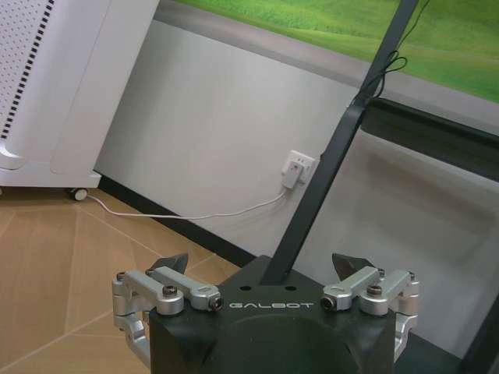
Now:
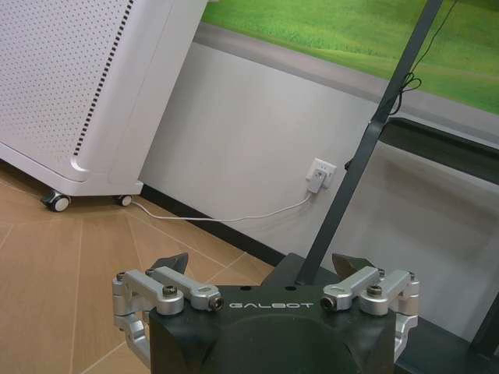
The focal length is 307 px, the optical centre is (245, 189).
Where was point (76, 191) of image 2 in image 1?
[6, 180]
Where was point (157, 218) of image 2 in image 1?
[115, 215]
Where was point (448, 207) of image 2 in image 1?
[438, 206]
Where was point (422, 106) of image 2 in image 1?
[410, 92]
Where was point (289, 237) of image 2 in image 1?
[262, 237]
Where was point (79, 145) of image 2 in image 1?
[7, 126]
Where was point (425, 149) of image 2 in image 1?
[411, 137]
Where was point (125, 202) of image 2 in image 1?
[78, 196]
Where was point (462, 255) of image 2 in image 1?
[453, 260]
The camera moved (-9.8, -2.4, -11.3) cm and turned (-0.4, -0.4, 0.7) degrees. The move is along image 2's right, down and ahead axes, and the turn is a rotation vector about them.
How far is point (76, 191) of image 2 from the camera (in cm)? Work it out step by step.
Match in image 1: (6, 180)
Lens distortion: small
Corrected for the turn = (6, 180) rotated by (0.4, 0.4, -0.7) degrees = (9, 181)
Parallax in x = 9 - 76 = -67 px
Pixels from centre = 9 - 245 = -236 px
Depth = (focal length · move right - pixels from centre · move ahead) / parallax = (307 · (-9.8) - (-236) · (-11.3)) / (-67) = (-3008.6 - 2666.8) / (-67) = -5675.4 / (-67) = 84.7 cm
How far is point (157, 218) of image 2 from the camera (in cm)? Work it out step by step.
Match in image 1: (115, 215)
Lens distortion: small
Corrected for the turn = (115, 215) rotated by (0.4, 0.4, -0.7) degrees = (118, 214)
Parallax in x = 118 - 157 = -39 px
Pixels from centre = 118 - 245 = -127 px
Depth = (focal length · move right - pixels from centre · move ahead) / parallax = (307 · (-9.8) - (-127) · (-11.3)) / (-39) = (-3008.6 - 1435.1) / (-39) = -4443.7 / (-39) = 113.9 cm
